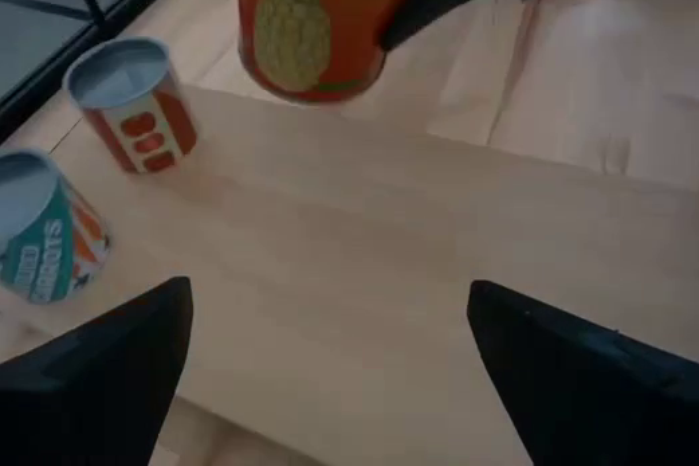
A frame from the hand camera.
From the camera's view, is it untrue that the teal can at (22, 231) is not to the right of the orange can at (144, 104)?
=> No
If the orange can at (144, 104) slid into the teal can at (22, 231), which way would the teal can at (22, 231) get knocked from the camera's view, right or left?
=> Left
